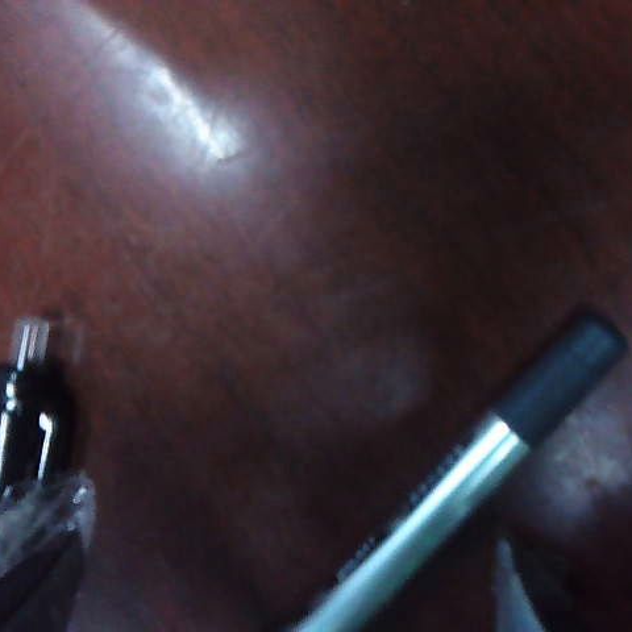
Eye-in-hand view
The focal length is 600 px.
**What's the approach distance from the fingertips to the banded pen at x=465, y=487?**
0.2 inches from the fingertips.

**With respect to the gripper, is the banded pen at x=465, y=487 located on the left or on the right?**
Right!

